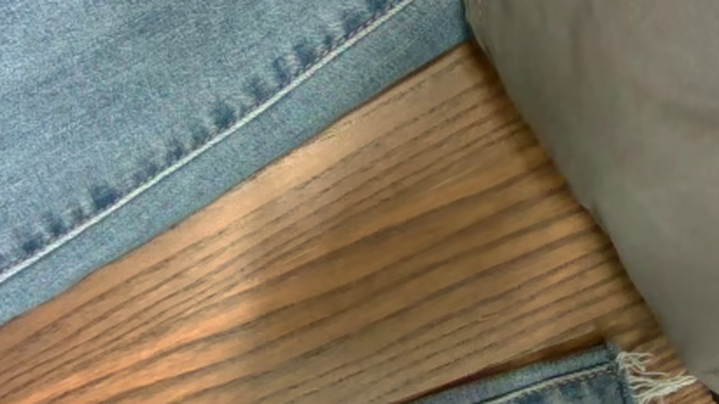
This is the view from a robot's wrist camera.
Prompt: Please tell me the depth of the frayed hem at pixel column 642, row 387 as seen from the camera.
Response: I'd say 193 mm.

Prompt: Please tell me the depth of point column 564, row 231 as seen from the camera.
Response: I'd say 188 mm.

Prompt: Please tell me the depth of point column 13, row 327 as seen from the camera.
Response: I'd say 196 mm.

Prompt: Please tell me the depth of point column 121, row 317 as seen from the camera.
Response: I'd say 195 mm.

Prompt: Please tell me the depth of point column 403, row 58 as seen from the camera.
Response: I'd say 185 mm.

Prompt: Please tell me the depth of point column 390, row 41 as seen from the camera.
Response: I'd say 184 mm.

